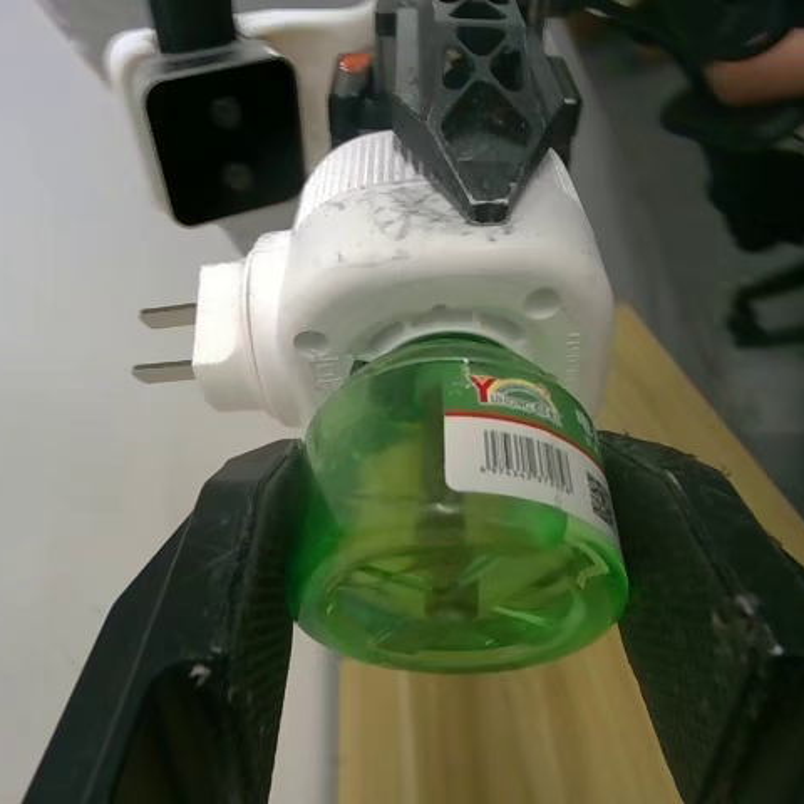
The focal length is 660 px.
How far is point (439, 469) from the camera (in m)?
0.071
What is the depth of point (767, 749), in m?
0.062
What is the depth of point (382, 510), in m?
0.071
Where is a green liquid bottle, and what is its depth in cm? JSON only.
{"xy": [456, 548], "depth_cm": 6.9}
